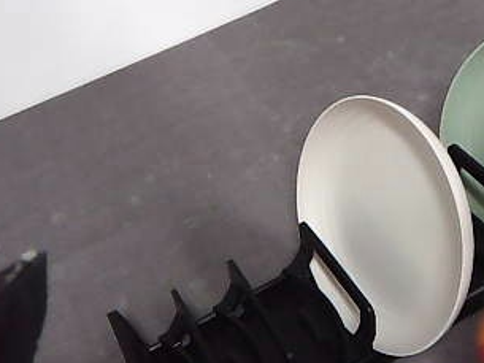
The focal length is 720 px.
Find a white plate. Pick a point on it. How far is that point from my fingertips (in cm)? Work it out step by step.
Where the fingertips would meet: pixel (269, 273), depth ≈ 13.3 cm
White plate: pixel (380, 189), depth ≈ 57.5 cm
Ahead = object depth - fingertip depth = 57.5 - 13.3 = 44.2 cm
Right of the fingertips ≈ 8.8 cm
Down from the fingertips ≈ 2.3 cm
Straight-line distance = sqrt(ahead^2 + right^2 + down^2) = sqrt(44.2^2 + 8.8^2 + 2.3^2) = 45.1 cm
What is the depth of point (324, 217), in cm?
61.7
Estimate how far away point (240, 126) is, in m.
0.81
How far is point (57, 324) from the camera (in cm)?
65.0
